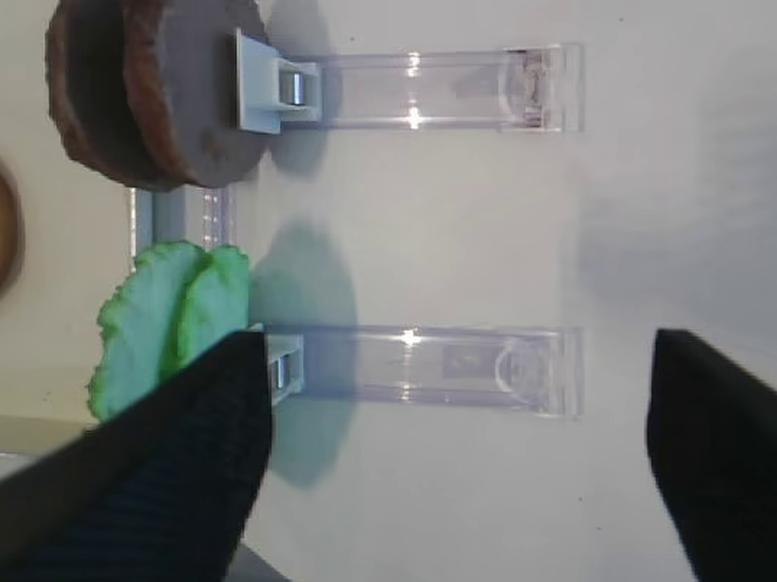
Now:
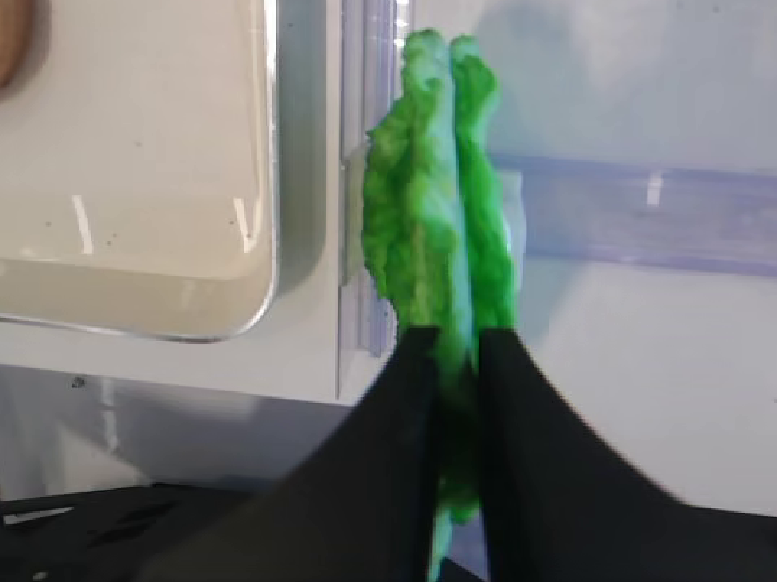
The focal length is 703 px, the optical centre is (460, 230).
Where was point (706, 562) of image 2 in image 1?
on the gripper
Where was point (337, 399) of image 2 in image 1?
hidden
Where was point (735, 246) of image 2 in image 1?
[451, 385]
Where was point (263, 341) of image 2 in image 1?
hidden
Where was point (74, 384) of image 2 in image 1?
hidden
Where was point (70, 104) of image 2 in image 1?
[29, 303]
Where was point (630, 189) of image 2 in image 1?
[376, 346]
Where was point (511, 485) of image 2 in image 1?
on the gripper
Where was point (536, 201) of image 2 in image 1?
[316, 356]
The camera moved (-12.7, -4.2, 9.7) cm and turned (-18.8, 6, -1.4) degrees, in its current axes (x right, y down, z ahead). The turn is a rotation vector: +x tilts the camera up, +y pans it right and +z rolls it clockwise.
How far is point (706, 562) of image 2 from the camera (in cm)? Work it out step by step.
Same point in image 1: it moves with the camera, so can't triangulate
Estimated depth ≈ 5.6 cm
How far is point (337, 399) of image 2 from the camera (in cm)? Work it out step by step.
Same point in image 1: hidden, so can't triangulate
Estimated depth ≈ 26.6 cm
